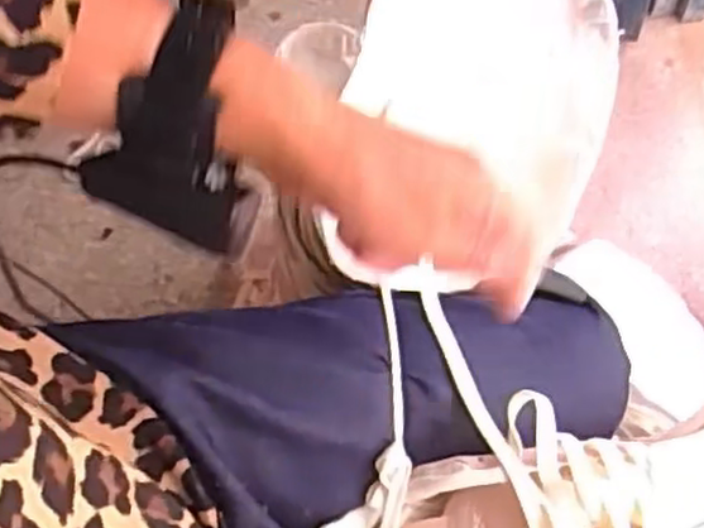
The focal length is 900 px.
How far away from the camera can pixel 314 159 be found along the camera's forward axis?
340mm

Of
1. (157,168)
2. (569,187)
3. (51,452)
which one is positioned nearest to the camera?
(51,452)

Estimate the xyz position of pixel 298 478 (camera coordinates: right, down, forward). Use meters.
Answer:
(-0.026, 0.104, 0.433)

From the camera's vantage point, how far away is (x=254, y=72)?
0.330 m

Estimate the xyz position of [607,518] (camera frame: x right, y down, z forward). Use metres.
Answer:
(0.115, 0.114, 0.392)

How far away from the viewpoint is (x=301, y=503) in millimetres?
433

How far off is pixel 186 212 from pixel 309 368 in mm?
106

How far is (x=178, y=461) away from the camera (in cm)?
41.0

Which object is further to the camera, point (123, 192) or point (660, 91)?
point (660, 91)

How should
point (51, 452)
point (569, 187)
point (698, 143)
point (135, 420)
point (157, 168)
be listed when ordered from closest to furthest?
point (51, 452) < point (157, 168) < point (135, 420) < point (569, 187) < point (698, 143)

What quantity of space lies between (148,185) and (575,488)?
0.754ft

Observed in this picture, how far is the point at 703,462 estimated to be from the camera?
0.404m

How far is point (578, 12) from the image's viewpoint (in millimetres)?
526

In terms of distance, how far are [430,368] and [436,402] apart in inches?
0.74

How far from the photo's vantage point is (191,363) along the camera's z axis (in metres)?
0.441

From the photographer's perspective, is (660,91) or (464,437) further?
(660,91)

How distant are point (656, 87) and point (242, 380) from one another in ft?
2.578

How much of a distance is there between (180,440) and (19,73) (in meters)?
0.181

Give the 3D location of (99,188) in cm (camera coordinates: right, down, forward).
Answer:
(-10.5, -3.1, 38.2)

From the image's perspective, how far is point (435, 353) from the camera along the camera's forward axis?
44.9 cm

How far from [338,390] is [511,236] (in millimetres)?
122

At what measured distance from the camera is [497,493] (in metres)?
0.418

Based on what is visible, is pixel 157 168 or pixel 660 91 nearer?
pixel 157 168
